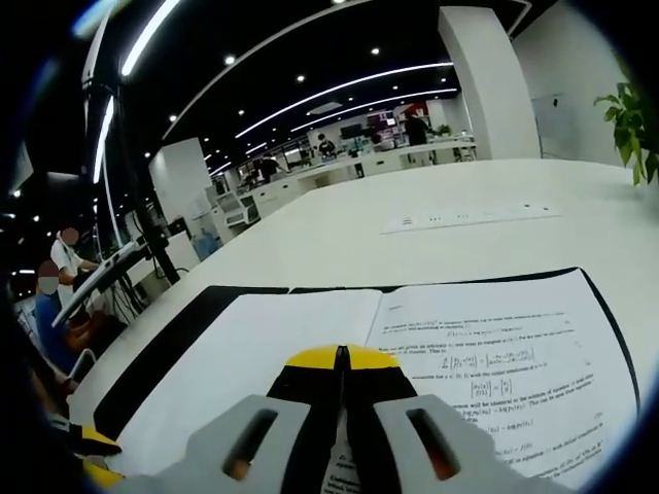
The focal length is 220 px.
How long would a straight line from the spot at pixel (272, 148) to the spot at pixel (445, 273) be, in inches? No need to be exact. 242 inches
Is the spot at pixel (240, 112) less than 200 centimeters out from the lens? no
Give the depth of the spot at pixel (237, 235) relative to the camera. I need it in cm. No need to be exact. 305 centimeters
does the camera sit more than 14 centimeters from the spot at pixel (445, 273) yes
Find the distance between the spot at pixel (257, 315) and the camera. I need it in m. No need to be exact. 0.20 meters
